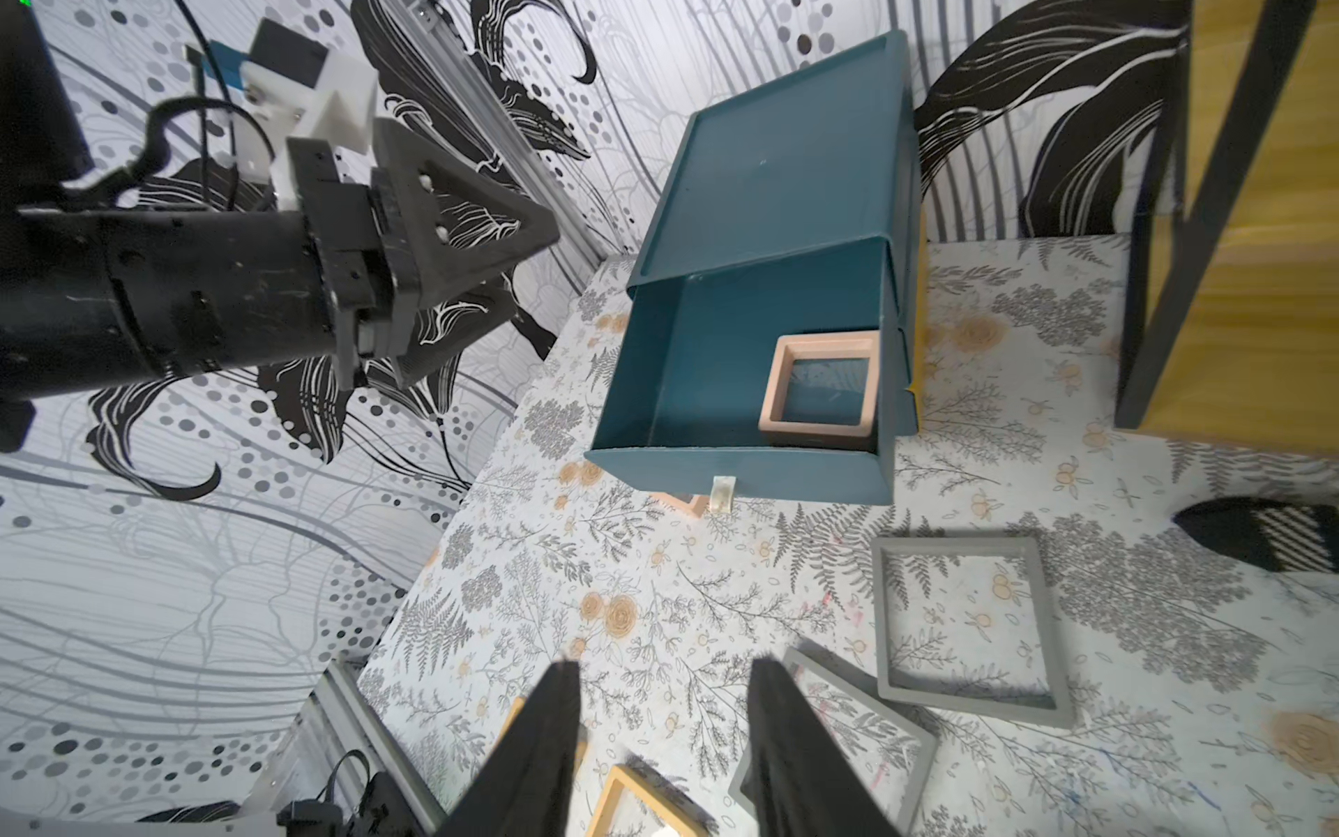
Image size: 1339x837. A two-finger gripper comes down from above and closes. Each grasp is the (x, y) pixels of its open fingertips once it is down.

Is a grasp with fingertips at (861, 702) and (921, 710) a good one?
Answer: No

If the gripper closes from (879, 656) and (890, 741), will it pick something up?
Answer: No

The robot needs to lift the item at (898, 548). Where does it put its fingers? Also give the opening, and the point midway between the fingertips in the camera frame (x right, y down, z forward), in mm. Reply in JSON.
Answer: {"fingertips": [[852, 623], [918, 628]], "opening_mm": 47, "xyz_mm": [171, 150, 362]}

